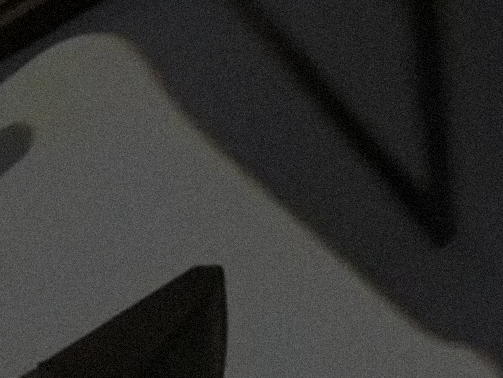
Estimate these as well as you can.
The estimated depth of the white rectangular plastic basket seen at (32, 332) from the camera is 251 millimetres.
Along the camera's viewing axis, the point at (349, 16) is 357 millimetres out.
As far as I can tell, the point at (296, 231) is 242 millimetres from the camera.
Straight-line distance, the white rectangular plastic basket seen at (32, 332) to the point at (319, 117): 147 millimetres.
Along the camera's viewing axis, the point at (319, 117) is 336 millimetres out.
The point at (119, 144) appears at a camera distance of 284 millimetres.
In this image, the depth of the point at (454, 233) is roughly 293 millimetres.
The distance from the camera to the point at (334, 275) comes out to 233 millimetres.
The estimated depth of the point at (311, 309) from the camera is 231 millimetres.
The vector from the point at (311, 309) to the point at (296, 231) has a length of 25 millimetres.
